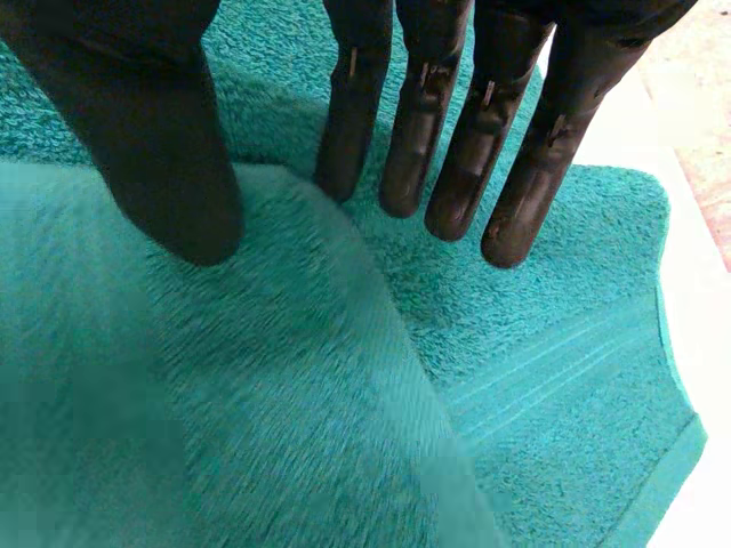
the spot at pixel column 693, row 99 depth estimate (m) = 0.535
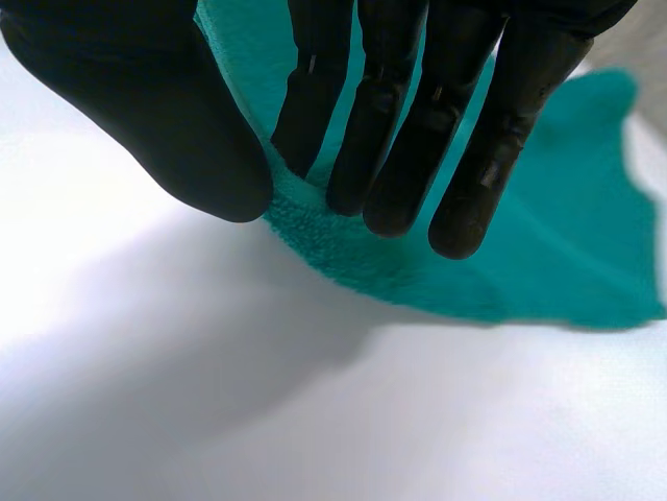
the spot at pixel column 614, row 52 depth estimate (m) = 0.577
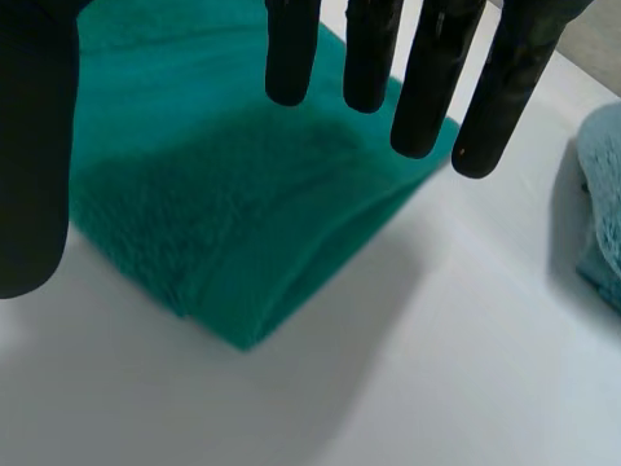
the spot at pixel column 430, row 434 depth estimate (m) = 0.156
